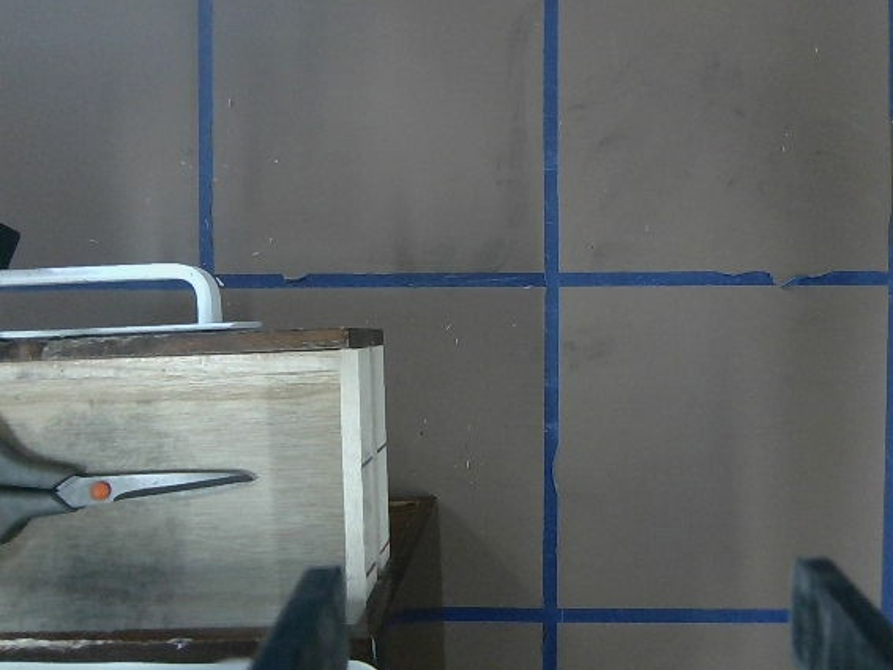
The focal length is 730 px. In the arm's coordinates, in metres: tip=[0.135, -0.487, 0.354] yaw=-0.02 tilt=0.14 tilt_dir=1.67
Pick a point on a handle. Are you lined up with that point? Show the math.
Handle: at (201, 281)
Spot straight below the gripper: (539, 414)
Error right in the picture ≈ -0.190 m
Error up in the picture ≈ 0.089 m
Picture right, in the arm's axes = (cos(yaw), sin(yaw)) = (cos(-0.02), sin(-0.02)) = (1.000, -0.020)
Picture up, in the arm's axes = (-sin(yaw), cos(yaw)) = (0.020, 1.000)
Move = error right × picture right + error up × picture up = -0.190 × (1.000, -0.020) + 0.089 × (0.020, 1.000) = (-0.188, 0.093) m
Target = tip + move = (0.135, -0.487) + (-0.188, 0.093) = (-0.053, -0.394) m
Distance to move = √((-0.188)² + 0.093²) = 0.210 m
Lined up (within 0.02 m)? 0.210 ≥ 0.02, so no
